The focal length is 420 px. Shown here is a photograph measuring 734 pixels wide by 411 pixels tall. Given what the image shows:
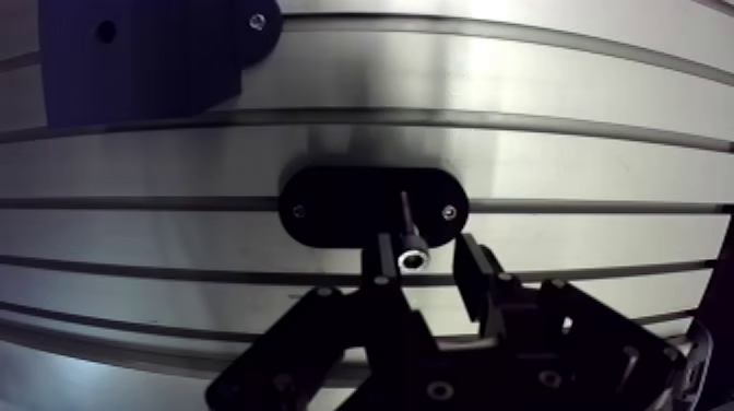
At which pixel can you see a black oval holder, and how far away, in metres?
[332,208], 0.224 metres

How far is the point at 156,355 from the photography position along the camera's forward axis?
28.4 centimetres

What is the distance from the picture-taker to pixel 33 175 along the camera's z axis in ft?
0.750

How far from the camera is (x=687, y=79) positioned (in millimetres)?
198

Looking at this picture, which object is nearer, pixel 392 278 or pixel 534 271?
pixel 392 278

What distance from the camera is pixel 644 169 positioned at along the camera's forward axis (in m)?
0.224

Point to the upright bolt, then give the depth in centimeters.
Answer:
(412,259), 19.0 centimeters

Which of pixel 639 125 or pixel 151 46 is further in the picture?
pixel 639 125

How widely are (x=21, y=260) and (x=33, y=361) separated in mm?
103

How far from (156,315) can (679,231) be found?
388 millimetres

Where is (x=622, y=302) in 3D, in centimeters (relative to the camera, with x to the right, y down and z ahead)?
(20.5, 7.0, 26.3)

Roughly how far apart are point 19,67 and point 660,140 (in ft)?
1.404

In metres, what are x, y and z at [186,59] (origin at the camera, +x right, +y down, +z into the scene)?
(-0.061, -0.055, 0.139)

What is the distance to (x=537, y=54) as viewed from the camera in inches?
7.86

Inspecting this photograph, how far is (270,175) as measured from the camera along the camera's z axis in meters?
0.229

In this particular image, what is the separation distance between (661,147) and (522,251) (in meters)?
0.121

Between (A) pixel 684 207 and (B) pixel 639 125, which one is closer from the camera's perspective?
(B) pixel 639 125

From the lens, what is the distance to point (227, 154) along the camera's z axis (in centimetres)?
22.5

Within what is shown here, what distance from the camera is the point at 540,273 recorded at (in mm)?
256
